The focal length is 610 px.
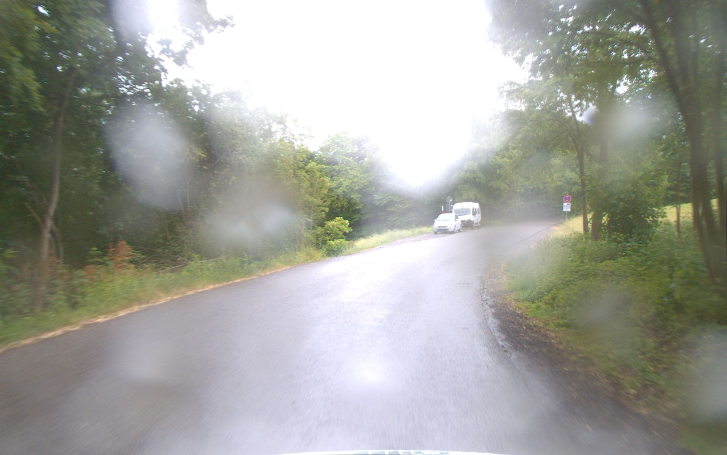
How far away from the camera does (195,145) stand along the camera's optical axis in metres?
24.7

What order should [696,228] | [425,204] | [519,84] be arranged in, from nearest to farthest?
[696,228] < [519,84] < [425,204]

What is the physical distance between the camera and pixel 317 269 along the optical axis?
1793 centimetres

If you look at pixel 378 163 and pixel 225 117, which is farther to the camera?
pixel 378 163

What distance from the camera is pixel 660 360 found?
713cm

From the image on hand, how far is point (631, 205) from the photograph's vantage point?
588 inches

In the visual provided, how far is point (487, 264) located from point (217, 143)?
12.1 metres

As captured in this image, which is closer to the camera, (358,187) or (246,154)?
(246,154)

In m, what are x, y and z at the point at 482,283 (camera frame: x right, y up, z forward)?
(2.85, -1.42, 15.34)

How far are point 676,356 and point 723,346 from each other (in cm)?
53

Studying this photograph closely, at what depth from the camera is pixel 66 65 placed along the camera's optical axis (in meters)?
13.2

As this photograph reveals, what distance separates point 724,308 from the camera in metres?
7.36

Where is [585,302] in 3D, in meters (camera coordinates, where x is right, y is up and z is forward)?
(3.77, -1.30, 10.70)

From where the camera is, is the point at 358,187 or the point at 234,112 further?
the point at 358,187

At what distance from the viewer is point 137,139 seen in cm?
2261

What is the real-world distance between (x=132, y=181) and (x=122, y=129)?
6.34 meters

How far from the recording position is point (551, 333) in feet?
30.8

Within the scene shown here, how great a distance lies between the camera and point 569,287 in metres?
11.1

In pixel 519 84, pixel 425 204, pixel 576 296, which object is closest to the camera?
pixel 576 296

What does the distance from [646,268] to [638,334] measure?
9.39 feet

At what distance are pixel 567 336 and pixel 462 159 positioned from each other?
69170 mm

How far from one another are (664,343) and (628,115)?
504 centimetres

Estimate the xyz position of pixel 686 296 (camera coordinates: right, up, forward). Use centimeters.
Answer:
(407, -89, 785)
